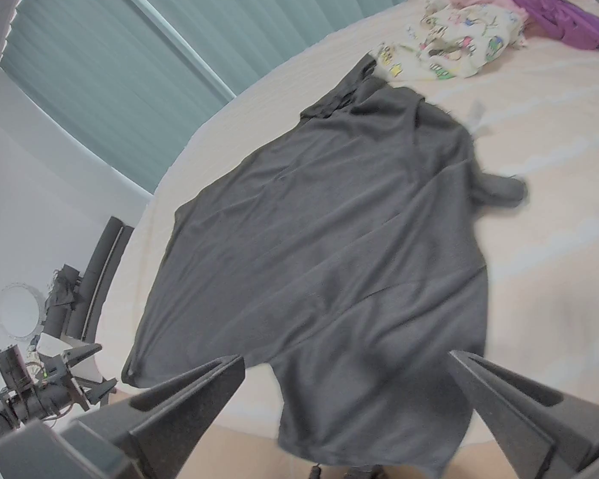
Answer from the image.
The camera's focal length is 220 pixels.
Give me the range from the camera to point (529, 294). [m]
0.09 m.
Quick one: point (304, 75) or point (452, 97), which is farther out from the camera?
Point (304, 75).
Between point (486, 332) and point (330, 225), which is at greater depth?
Point (330, 225).
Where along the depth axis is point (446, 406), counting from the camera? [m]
0.09 m.
